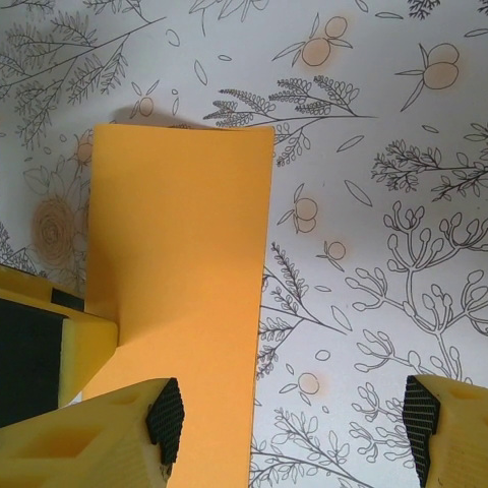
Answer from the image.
Estimate the straight-line distance from the gripper tips to the orange sheet at column 180, row 197. Give it in inches. Digits only. Answer: 4.3
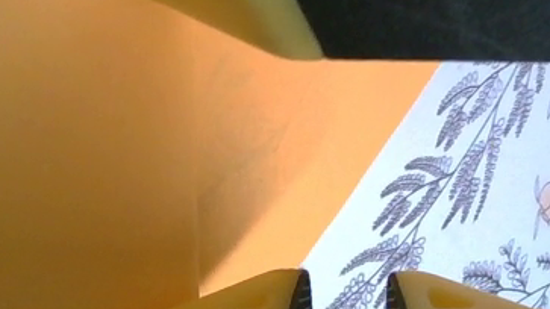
Estimate the straight-line distance from the gripper tips to the paper at column 526, row 182. Give it in inches. Digits only. Answer: 3.9
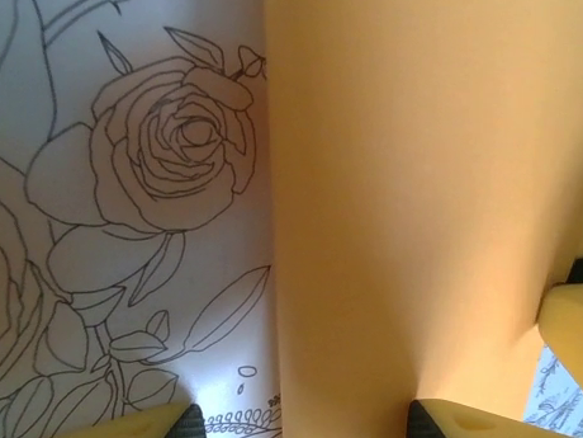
Estimate the straight-line distance from the gripper tips to the paper at column 80, row 277. Give it in inches. Digits only. Answer: 1.9
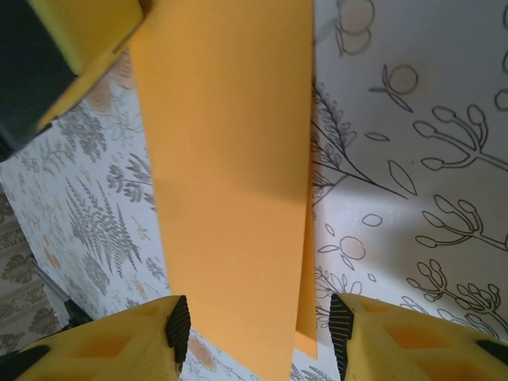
Estimate the straight-line distance from the gripper tips to the orange sheet at column 223, row 67. Give it in inches. Digits only. Answer: 3.3
